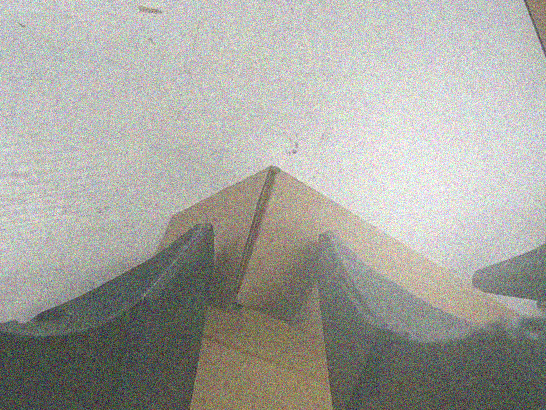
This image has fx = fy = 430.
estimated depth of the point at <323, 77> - 11.1 in
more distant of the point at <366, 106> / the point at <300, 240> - the point at <366, 106>
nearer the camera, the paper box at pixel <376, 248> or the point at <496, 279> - the paper box at pixel <376, 248>
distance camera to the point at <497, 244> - 14.5 in
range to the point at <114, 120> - 8.2 in
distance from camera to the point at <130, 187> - 8.3 in
